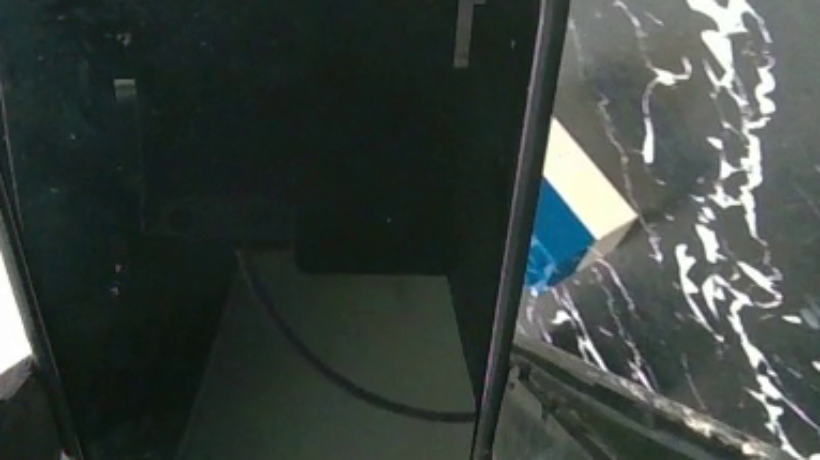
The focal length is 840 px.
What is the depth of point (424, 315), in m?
0.130
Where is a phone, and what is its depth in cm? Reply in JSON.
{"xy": [255, 97], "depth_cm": 10.9}
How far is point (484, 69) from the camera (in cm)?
10.6
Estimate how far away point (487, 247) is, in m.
0.122
